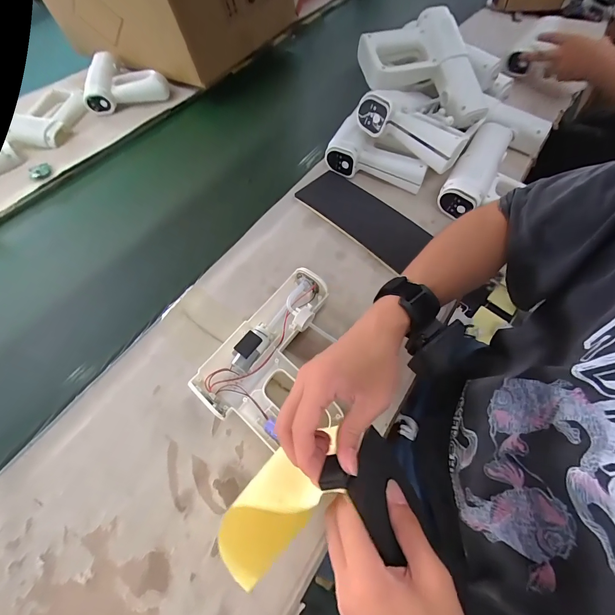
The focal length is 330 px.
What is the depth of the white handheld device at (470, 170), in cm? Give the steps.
Edge pixels: (502, 125), (448, 216)
Real size ≈ 18.8 cm
Size in pixels = √((502 - 448)² + (216 - 125)²) = 106 px
Distance = focal length · real size / size in pixels = 330 · 18.8 / 106 = 58.5 cm
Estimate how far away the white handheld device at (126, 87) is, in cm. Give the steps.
Edge pixels: (83, 85), (169, 85)
Real size ≈ 20.3 cm
Size in pixels = 169 - 83 = 86 px
Distance = focal length · real size / size in pixels = 330 · 20.3 / 86 = 77.9 cm
